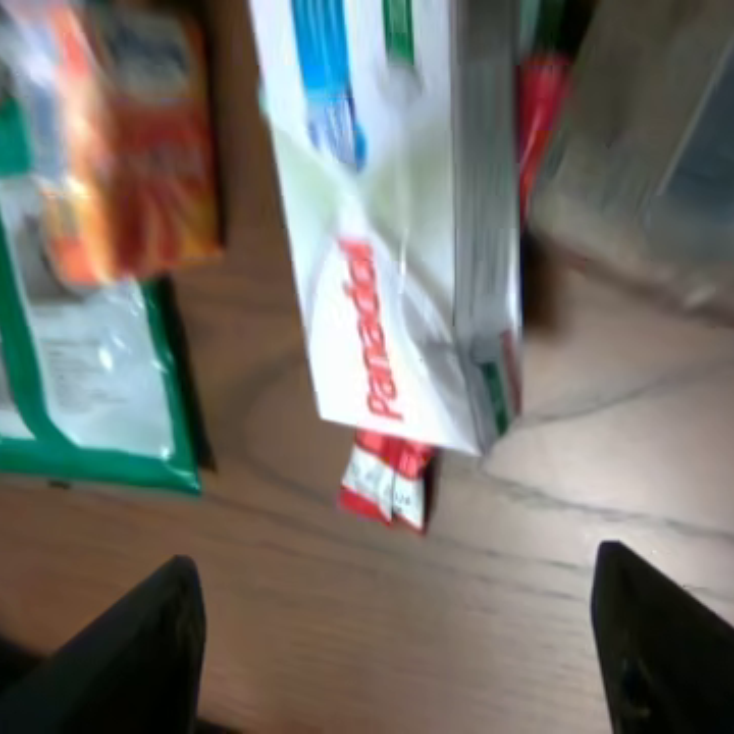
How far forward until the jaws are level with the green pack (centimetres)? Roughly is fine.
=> ~16 centimetres
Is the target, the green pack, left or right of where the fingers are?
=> Left
